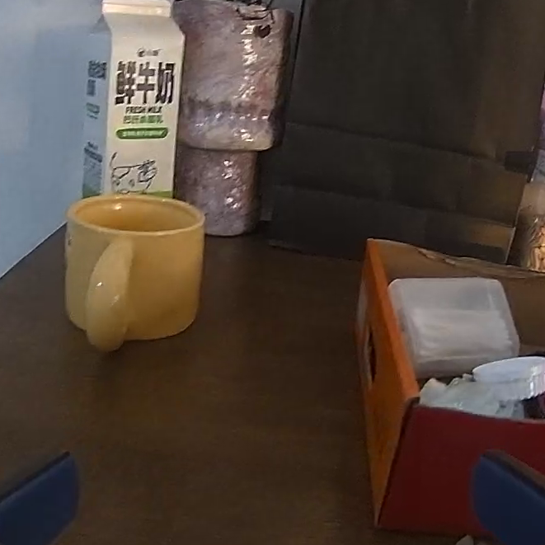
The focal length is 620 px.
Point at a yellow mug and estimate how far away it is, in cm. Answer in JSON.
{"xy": [132, 247], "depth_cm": 37.2}
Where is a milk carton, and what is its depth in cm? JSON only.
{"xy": [132, 86], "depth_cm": 52.1}
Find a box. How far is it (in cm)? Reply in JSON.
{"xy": [425, 452], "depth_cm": 24.5}
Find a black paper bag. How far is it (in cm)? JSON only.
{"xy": [420, 57], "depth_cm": 56.2}
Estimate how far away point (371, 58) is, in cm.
56.6
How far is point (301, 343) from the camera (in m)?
0.437
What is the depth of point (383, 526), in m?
0.265
